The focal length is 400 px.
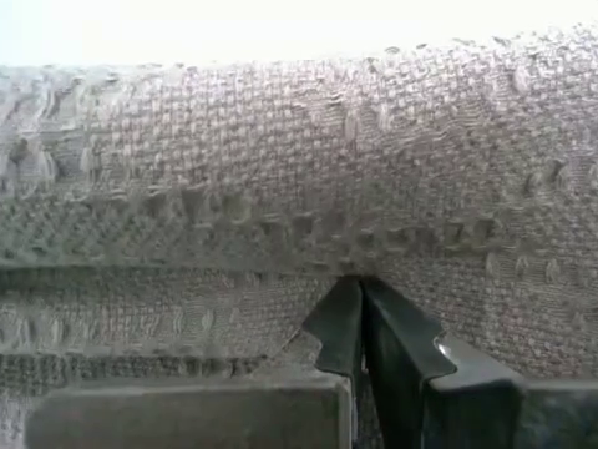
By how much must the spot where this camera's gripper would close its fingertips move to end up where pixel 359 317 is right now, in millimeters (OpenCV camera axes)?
(-5, -1, -27)

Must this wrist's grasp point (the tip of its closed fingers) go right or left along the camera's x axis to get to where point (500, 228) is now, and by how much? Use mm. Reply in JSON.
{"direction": "right", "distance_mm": 32}

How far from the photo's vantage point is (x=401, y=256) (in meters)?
0.102

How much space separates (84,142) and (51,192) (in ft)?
0.047

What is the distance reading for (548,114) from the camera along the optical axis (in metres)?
0.087

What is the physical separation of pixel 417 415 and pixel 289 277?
0.168 ft

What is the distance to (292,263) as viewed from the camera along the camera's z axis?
10.3 centimetres

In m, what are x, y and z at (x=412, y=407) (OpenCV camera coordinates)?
(0.018, 0.030, 0.064)

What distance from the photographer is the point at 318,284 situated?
0.105 meters

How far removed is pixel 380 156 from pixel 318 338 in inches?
1.66

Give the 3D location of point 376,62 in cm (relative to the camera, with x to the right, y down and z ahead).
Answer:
(1.8, -3.7, 9.1)

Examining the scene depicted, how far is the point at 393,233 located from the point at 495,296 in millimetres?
30

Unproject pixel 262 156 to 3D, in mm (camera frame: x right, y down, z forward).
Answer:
(-8, -15, 90)

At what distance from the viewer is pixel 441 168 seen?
9.0 centimetres

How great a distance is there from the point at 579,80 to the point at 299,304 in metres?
0.084

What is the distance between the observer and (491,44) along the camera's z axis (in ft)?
0.290

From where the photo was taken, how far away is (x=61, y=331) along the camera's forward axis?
11.1 cm

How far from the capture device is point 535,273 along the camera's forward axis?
0.095 metres

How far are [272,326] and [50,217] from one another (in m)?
0.060

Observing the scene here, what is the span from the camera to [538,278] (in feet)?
0.312

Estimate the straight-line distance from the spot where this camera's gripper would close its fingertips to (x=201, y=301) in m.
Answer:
0.043
